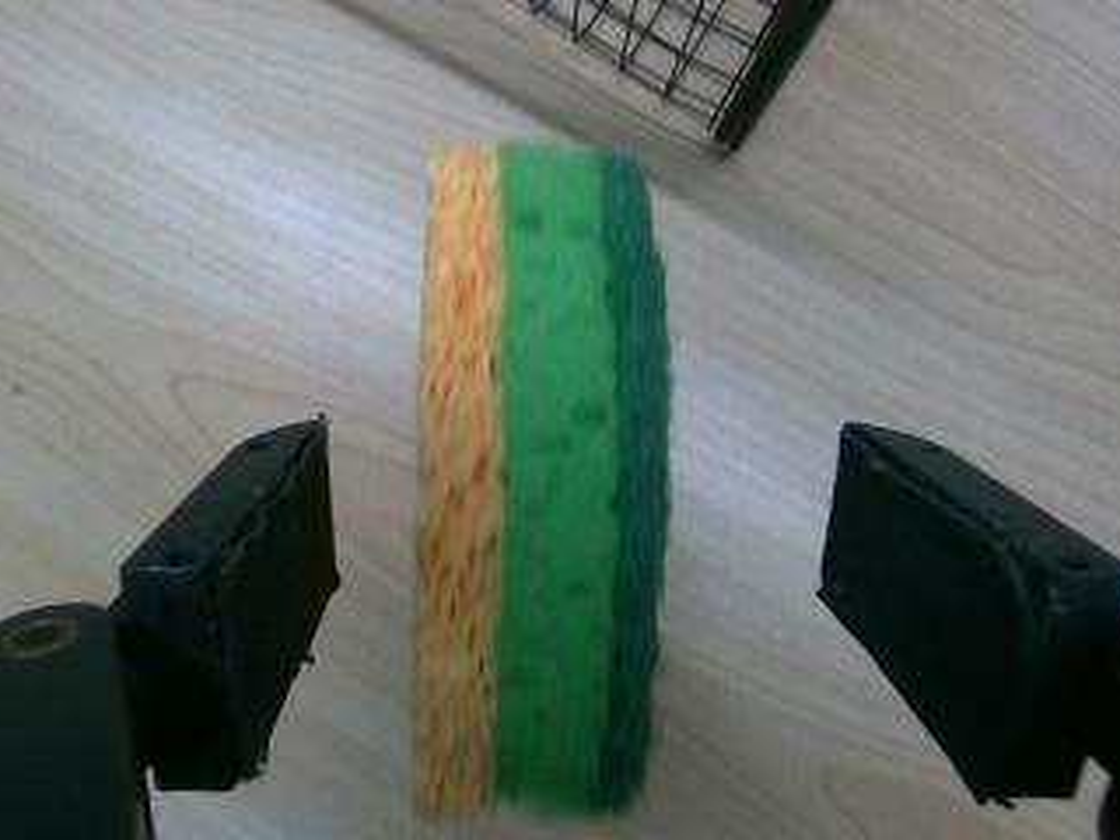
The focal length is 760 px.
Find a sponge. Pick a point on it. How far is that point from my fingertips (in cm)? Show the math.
Where the fingertips would meet: pixel (573, 463), depth ≈ 11.2 cm
Sponge: pixel (544, 453), depth ≈ 7.9 cm
Ahead = object depth - fingertip depth = 7.9 - 11.2 = -3.3 cm
Right of the fingertips ≈ -0.6 cm
Down from the fingertips ≈ -0.3 cm
Total distance = √(ahead² + right² + down²) = √((-3.3)² + (-0.6)² + (-0.3)²) = 3.4 cm
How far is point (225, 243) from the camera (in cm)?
18.8
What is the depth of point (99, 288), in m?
0.19
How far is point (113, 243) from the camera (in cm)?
18.9
